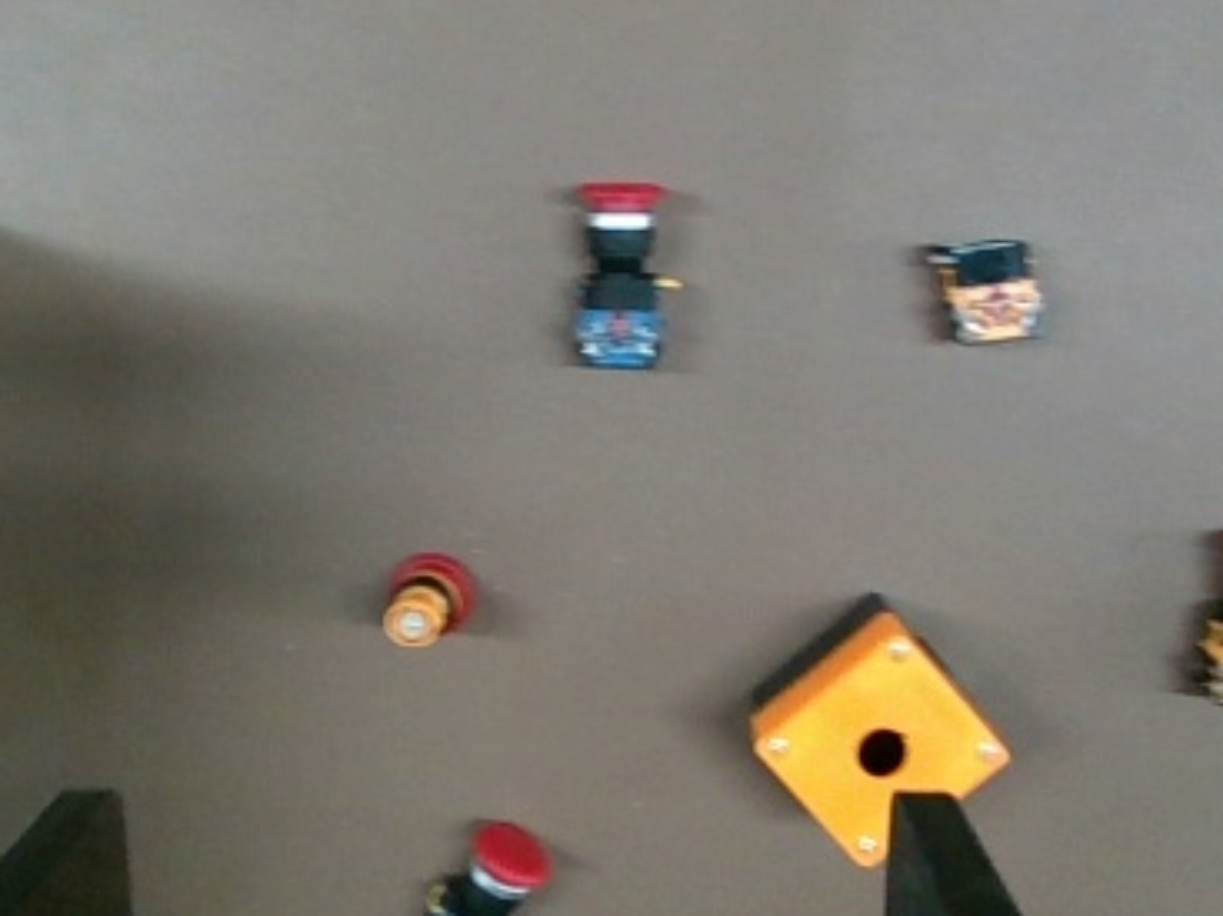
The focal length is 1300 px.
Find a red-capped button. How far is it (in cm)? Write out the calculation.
Pixel: (508, 854)
Endpoints: (476, 832), (549, 881)
Size in pixels = √((549 − 476)² + (881 − 832)²) = 88 px
True size ≈ 3.9 cm
Distance from the camera = focal length × true size / size in pixels = 1300 × 3.9 / 88 = 57.6 cm
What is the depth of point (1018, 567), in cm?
58.0
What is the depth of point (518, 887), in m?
0.58
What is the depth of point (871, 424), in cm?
57.4
